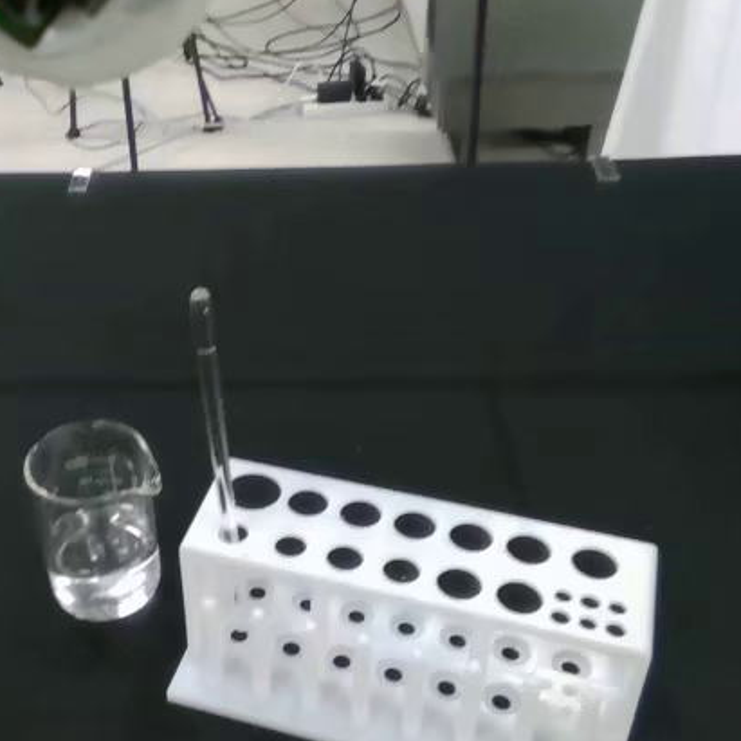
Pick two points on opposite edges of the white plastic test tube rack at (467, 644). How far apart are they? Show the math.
Physical span: about 22.7 cm
Edges: (184, 587), (643, 682)
Span in pixels = sqrt((643 - 184)^2 + (682 - 587)^2) = 469 px
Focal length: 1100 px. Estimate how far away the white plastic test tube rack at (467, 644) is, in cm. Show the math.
Depth = focal length * physical span / span in pixels = 1100 * 22.7 / 469 = 53.2 cm
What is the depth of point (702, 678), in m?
0.59
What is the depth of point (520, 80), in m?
2.43
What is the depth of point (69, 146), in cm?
278.9
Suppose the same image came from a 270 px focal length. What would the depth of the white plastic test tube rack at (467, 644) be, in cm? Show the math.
Depth = focal length * physical span / span in pixels = 270 * 22.7 / 469 = 13.1 cm
